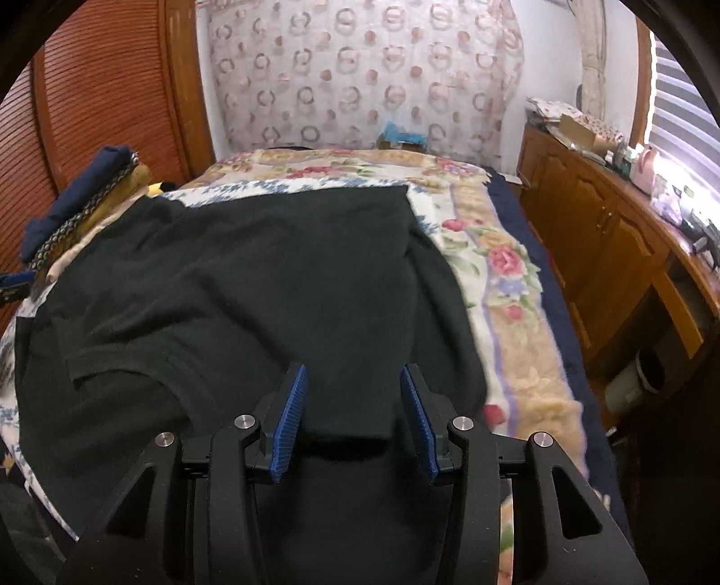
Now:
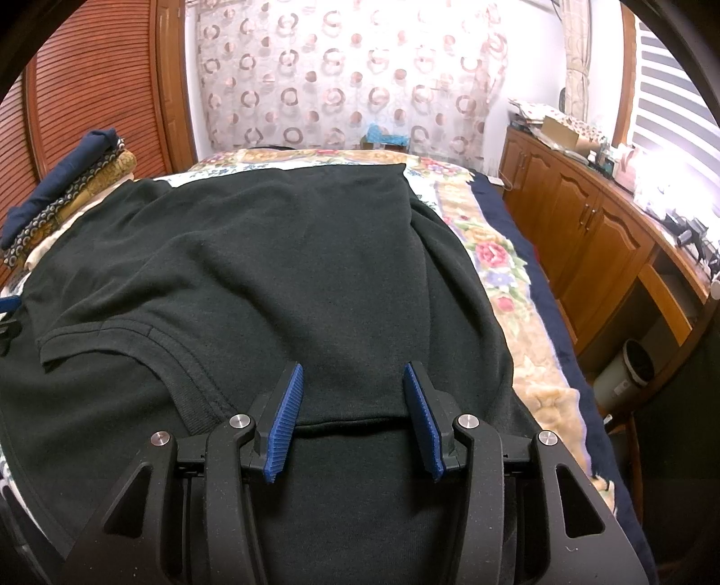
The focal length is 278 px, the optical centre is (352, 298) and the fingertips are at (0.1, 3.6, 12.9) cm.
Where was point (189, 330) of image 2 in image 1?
[204, 356]
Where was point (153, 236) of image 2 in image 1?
[169, 261]
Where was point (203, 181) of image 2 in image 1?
[213, 206]
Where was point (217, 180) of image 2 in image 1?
[226, 206]
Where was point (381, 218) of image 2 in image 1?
[380, 245]
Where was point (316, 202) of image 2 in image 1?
[319, 229]
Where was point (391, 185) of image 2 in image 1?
[392, 210]
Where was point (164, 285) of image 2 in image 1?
[181, 313]
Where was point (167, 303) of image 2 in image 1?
[183, 330]
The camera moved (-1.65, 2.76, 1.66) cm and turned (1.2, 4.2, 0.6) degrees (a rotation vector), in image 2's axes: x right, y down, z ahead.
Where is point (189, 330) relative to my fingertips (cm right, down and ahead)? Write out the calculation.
Match in image 1: (204, 356)
Lens distortion: too large to triangulate
Estimated depth ~ 13.4 cm
Right of the camera ~ -9.0 cm
Down from the camera ~ 1.7 cm
Offset = (right, down, depth) - fingertips = (-9.0, 1.7, 13.4) - (0.1, 3.6, 12.9) = (-9.1, -1.9, 0.5) cm
Would the fingertips close on that exact spot? no
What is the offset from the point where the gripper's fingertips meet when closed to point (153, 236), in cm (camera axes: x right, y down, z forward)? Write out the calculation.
Match in image 1: (169, 261)
Lens distortion: too large to triangulate
Estimated depth ~ 19.2 cm
Right of the camera ~ -17.3 cm
Down from the camera ~ -5.4 cm
Offset = (right, down, depth) - fingertips = (-17.3, -5.4, 19.2) - (0.1, 3.6, 12.9) = (-17.4, -9.0, 6.3) cm
Would the fingertips close on that exact spot? no
